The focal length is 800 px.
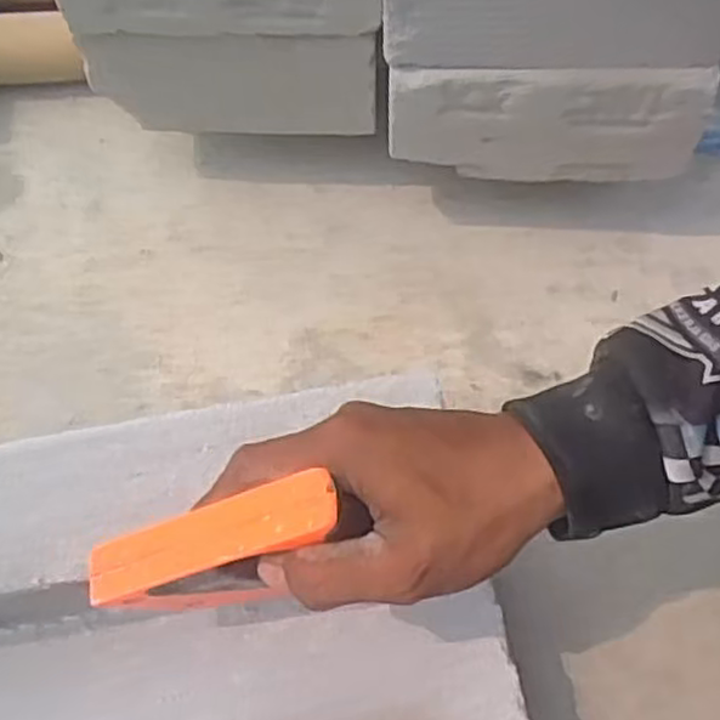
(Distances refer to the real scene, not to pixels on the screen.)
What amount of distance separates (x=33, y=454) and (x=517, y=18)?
361 mm

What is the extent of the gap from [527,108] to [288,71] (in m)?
0.159

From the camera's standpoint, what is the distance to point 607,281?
1.937 feet

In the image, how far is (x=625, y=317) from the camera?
578 millimetres

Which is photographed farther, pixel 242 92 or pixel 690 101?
pixel 242 92

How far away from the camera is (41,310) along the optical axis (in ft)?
1.887

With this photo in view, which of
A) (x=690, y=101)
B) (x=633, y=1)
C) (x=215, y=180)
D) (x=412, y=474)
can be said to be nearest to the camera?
(x=412, y=474)

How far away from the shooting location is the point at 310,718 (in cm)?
38.7

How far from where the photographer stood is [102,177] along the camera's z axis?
0.624 metres

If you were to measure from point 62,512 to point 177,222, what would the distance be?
0.845 ft

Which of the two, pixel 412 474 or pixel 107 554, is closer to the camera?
pixel 412 474

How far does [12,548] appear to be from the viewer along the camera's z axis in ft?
1.389

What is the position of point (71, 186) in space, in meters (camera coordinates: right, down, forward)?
(-0.230, -0.139, 0.621)

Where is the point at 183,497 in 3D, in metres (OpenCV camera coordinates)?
(-0.094, 0.071, 0.437)

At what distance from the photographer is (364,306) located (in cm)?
57.8

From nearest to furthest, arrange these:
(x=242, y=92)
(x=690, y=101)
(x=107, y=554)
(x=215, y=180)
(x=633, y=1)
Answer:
(x=107, y=554)
(x=633, y=1)
(x=690, y=101)
(x=242, y=92)
(x=215, y=180)

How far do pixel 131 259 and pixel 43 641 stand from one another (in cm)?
28.6

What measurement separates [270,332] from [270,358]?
2.2cm

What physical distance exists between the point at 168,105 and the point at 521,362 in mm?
307

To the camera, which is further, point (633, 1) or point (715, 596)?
point (715, 596)

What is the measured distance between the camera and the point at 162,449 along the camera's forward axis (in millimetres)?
447

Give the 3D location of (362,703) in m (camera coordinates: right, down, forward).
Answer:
(0.001, 0.155, 0.391)

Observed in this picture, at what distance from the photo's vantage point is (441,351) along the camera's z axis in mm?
563
